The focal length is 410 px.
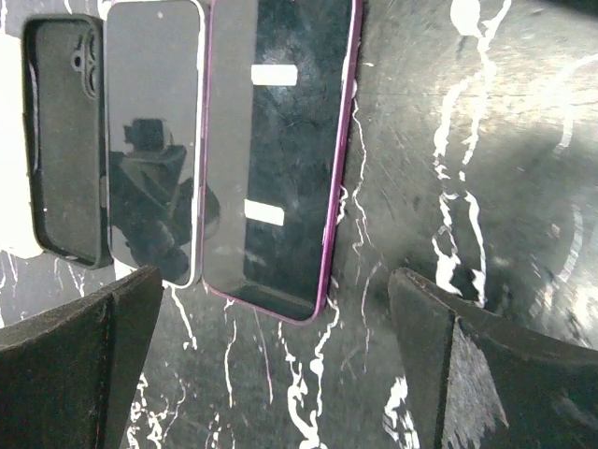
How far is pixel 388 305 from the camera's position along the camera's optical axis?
0.174 metres

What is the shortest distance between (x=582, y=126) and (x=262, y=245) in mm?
135

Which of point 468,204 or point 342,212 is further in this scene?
point 342,212

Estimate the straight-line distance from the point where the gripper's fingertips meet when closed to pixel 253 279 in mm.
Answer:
56

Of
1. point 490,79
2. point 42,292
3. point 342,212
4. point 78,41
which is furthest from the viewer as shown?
point 42,292

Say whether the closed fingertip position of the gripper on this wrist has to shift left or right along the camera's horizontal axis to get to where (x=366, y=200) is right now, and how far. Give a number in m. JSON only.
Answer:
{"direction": "right", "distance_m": 0.038}

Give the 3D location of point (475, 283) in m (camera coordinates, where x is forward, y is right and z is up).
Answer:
(0.156, 0.068, -0.023)

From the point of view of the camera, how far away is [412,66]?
154 millimetres

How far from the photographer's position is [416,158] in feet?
0.521

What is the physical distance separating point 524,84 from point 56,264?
12.08 inches

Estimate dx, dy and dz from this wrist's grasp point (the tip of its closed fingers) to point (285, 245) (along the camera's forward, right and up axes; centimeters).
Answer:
(4.0, 0.3, 0.9)

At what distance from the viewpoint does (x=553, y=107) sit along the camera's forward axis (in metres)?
0.135

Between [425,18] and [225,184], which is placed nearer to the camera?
[425,18]

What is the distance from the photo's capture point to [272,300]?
197 millimetres

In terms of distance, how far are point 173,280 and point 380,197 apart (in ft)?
0.414

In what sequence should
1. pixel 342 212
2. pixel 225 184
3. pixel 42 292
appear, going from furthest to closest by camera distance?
1. pixel 42 292
2. pixel 225 184
3. pixel 342 212

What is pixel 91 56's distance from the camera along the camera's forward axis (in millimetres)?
237

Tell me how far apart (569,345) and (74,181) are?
0.273 m

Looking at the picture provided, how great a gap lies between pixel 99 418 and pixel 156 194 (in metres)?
0.139

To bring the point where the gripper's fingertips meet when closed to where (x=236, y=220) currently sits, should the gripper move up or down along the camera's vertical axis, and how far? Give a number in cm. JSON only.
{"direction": "up", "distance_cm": 2.1}

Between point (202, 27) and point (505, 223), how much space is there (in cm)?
15.8

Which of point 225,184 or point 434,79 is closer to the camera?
point 434,79

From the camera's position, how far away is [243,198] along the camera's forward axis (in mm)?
199

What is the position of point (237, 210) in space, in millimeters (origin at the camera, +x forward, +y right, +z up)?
(202, -30, 7)

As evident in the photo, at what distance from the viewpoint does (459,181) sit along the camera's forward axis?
0.153 meters

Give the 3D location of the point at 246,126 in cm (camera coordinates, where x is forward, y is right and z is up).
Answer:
(19.2, -2.5, 4.6)

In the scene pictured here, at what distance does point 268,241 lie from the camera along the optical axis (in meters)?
0.195
